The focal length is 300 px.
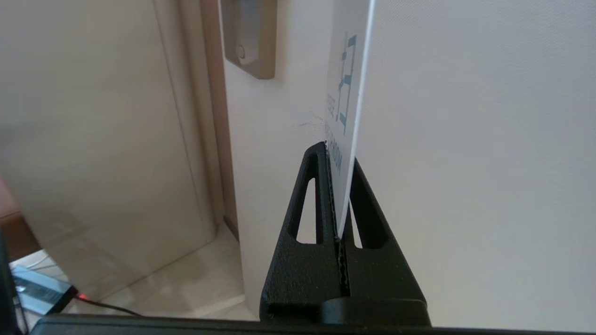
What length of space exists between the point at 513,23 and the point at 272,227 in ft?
1.467

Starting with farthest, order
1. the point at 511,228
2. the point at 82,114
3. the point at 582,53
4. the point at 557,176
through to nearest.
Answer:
the point at 82,114, the point at 511,228, the point at 557,176, the point at 582,53

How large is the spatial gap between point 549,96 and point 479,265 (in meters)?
0.141

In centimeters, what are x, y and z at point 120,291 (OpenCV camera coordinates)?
(-55.5, 38.6, 93.6)

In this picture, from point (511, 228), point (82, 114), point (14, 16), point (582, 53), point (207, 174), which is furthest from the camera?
point (207, 174)

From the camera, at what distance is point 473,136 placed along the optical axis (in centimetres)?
19.4

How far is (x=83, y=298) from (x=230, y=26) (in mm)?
955

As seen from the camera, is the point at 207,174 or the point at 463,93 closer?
the point at 463,93

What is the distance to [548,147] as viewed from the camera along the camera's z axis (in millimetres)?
166

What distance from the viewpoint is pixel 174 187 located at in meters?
0.863

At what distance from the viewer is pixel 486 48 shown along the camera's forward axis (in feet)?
0.544

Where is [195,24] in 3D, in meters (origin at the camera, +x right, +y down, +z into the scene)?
(-0.228, -0.318, 0.672)

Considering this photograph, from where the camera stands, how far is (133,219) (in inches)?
32.47

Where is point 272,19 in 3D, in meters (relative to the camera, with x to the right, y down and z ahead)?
(-0.024, -0.137, 0.281)

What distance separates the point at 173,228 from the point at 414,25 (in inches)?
36.47

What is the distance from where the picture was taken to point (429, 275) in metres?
0.286

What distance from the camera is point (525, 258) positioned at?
0.206 m

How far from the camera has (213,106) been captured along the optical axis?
816mm

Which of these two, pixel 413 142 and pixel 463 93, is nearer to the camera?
pixel 463 93

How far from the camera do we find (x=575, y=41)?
13.8 cm

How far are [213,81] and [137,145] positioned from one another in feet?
0.789

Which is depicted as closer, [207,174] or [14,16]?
[14,16]

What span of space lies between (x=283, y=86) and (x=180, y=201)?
0.697 metres
